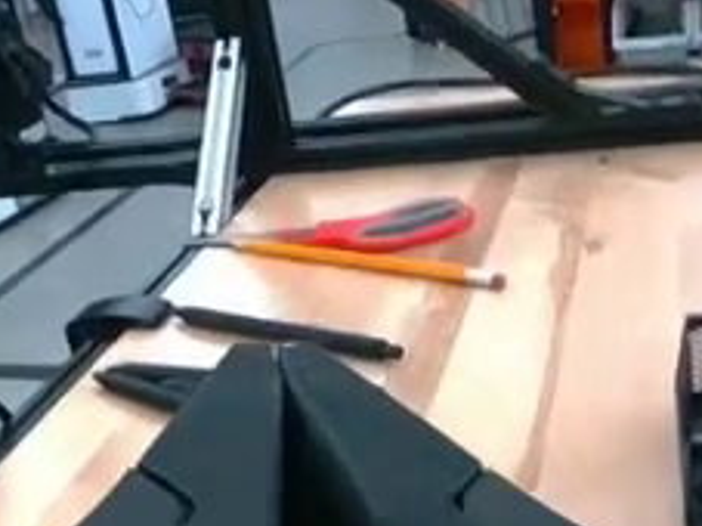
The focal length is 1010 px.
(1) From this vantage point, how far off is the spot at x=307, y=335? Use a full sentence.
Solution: From the viewpoint of this photo, the spot at x=307, y=335 is 20 inches away.
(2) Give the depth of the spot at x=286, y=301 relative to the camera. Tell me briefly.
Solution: The depth of the spot at x=286, y=301 is 21 inches.
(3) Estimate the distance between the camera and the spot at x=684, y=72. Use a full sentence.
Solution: Seen from the camera, the spot at x=684, y=72 lies at a depth of 29 inches.
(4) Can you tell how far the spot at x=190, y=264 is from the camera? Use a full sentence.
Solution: Looking through the camera, the spot at x=190, y=264 is about 24 inches away.
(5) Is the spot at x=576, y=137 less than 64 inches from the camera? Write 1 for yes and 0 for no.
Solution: 1
